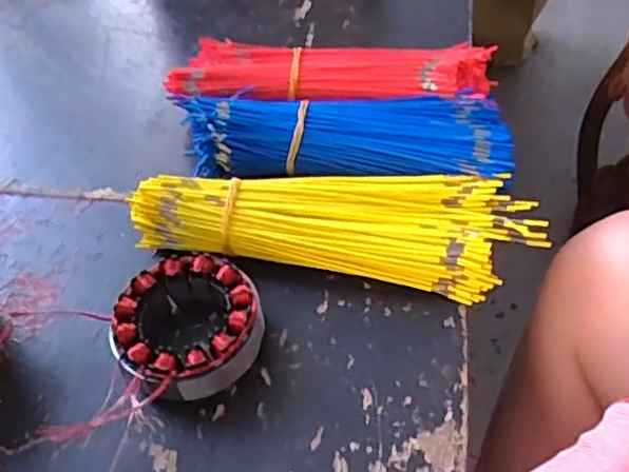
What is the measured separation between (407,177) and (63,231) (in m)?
0.255

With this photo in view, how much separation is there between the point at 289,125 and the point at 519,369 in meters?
0.245

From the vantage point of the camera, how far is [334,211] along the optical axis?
44.6 centimetres

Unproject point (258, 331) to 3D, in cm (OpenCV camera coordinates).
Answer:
(-3.5, 5.9, 41.5)

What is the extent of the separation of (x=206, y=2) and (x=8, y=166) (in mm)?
295

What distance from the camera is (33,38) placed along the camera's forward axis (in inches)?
27.41

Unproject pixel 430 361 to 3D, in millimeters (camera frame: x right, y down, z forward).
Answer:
(68, 75, 396)

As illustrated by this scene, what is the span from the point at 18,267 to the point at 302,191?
8.26 inches

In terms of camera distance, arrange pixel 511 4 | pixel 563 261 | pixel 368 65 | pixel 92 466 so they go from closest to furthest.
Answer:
1. pixel 92 466
2. pixel 563 261
3. pixel 368 65
4. pixel 511 4

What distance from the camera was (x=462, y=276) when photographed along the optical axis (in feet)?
1.382

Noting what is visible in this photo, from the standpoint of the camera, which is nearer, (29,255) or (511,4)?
(29,255)

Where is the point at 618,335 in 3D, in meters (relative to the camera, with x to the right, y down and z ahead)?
(0.194, 0.063, 0.426)

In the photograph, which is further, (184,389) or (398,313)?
(398,313)

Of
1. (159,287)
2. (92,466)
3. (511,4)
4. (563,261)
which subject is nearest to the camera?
(92,466)

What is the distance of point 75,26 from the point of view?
71.0 centimetres

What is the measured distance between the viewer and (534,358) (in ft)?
1.561

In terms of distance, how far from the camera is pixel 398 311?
0.424 m

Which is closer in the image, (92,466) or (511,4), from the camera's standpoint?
(92,466)

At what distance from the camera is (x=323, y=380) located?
0.396m

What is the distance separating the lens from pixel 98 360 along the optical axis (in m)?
0.419

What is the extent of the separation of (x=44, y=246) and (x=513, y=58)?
1.293 meters

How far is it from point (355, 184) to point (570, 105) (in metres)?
1.296

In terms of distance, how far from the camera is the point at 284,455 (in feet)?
1.205
